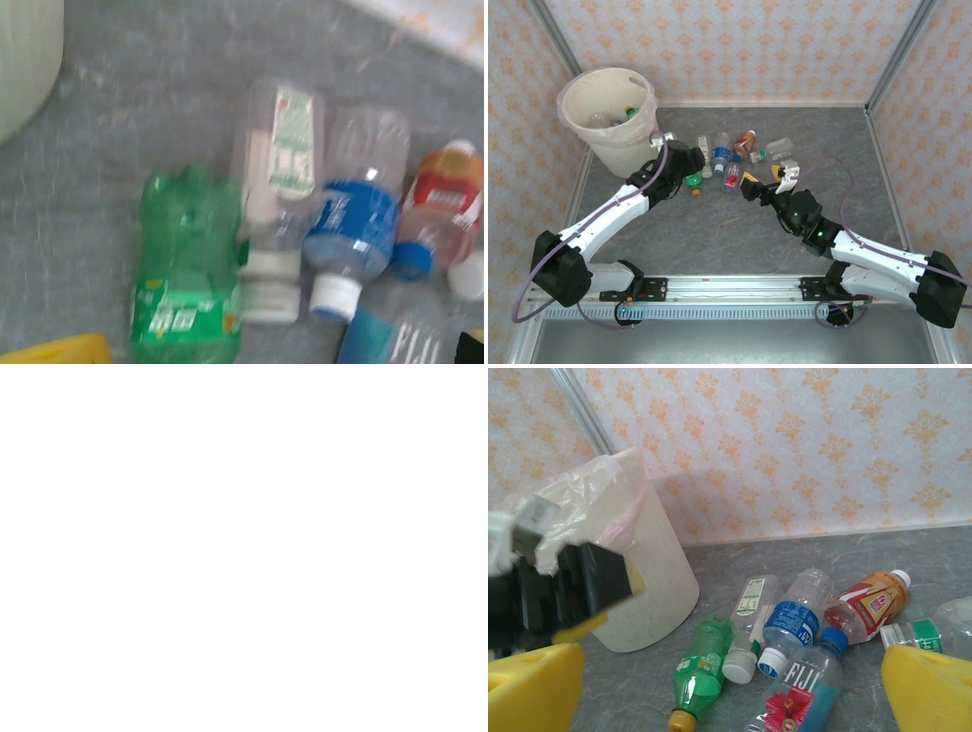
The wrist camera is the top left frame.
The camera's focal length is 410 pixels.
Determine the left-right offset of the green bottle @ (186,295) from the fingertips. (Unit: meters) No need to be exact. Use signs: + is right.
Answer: -0.05
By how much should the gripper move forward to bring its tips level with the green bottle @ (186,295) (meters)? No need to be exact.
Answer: 0.10
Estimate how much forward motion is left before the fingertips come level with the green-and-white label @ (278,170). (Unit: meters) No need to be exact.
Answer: 0.17
